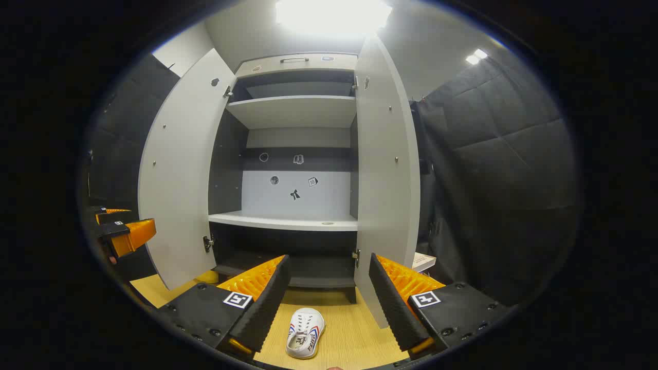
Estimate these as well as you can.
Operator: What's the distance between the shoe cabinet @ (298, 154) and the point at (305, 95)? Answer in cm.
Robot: Somewhere around 30.7 cm.
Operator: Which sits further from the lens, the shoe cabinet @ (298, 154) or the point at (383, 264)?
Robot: Farther: the shoe cabinet @ (298, 154)
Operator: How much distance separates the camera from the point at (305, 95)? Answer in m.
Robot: I'd say 0.472 m.
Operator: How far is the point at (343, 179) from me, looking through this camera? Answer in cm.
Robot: 72.0 cm.
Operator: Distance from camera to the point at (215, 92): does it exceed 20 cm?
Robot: yes
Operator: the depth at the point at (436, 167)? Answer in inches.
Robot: Approximately 36.2 in.
